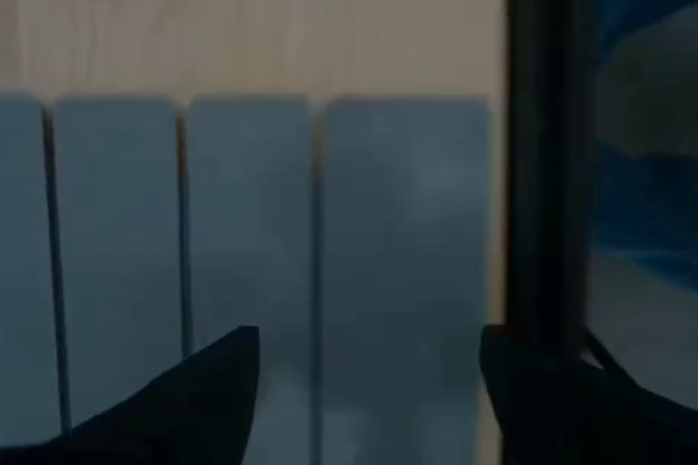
how far should the hand go to the side and up or down to be in front of the black frame rail located at (x=541, y=216)
Use centimetres. 4.4 centimeters to the right, then 2.6 centimeters up
How much more forward travel do the fingers need to be level with the black frame rail located at (x=541, y=216) in centimetres? 1.9 centimeters
